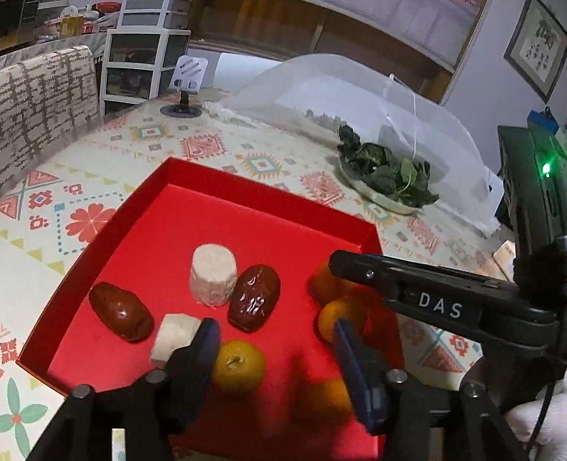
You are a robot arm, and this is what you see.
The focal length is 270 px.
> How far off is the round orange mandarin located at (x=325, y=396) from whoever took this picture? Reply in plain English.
The depth is 13.2 cm.
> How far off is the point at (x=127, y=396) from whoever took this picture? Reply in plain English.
The depth is 5.8 cm.
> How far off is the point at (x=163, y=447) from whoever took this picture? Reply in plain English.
The depth is 4.0 cm.
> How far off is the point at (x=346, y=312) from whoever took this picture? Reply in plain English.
The depth is 17.8 cm.
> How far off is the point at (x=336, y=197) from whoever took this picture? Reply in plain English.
The depth is 37.6 cm.
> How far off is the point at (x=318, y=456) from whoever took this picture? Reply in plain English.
The depth is 12.1 cm.
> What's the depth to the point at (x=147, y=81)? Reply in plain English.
110.9 cm, roughly.
